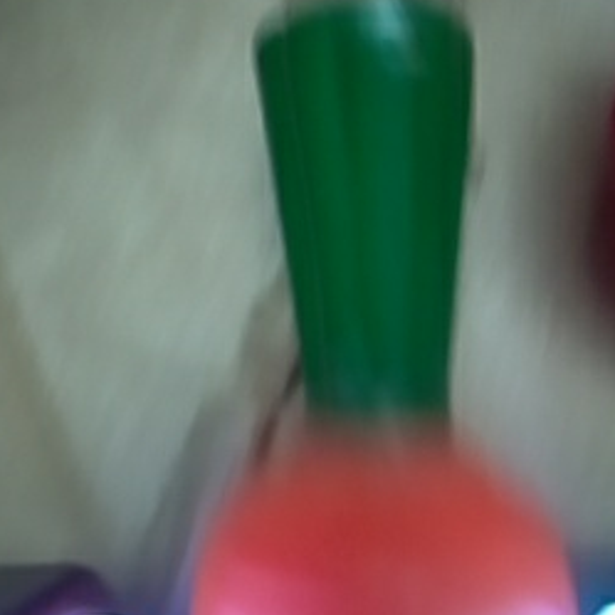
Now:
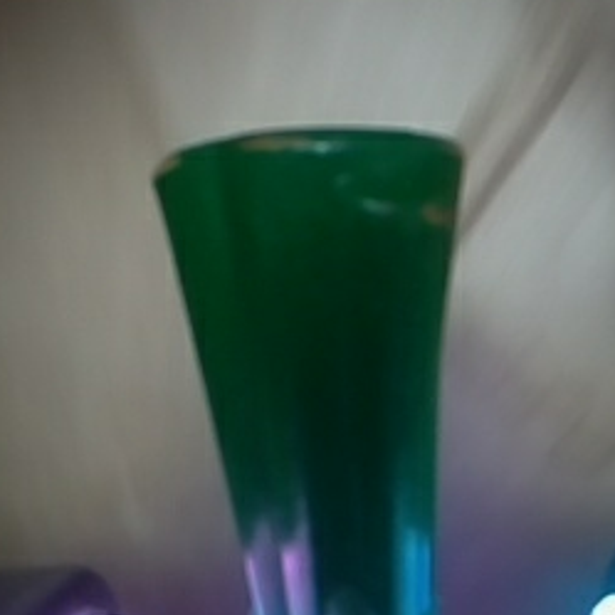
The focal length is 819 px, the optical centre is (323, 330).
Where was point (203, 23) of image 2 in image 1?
[27, 104]
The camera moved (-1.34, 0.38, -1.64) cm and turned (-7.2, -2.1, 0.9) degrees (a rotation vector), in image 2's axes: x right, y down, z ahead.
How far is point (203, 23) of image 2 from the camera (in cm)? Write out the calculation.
Match in image 1: (27, 104)
Lens distortion: small
With the camera's turn undone = (27, 104) rotated by (7.2, 2.1, -0.9) degrees = (44, -3)
Parallax in x = 44 - 203 = -159 px
Pixels from centre = 44 - 323 = -279 px
Depth = (focal length · move right - pixels from centre · move ahead) / parallax = (819 · (-1.34) - (-279) · (-1.64)) / (-159) = (-1097.46 - 457.56) / (-159) = -1555.02 / (-159) = 9.8 cm
